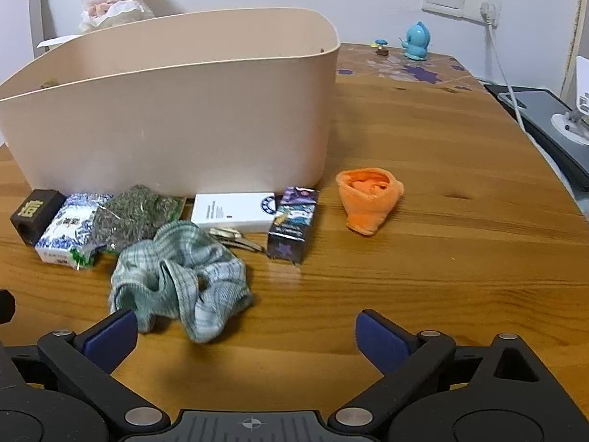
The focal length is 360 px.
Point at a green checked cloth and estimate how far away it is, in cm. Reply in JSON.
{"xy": [183, 275], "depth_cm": 18.8}
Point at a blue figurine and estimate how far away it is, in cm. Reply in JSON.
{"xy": [419, 36], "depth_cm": 50.9}
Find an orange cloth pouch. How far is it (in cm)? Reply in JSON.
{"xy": [371, 206], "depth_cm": 23.6}
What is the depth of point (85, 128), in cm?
23.1
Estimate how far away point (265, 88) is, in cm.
20.6
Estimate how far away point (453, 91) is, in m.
0.445
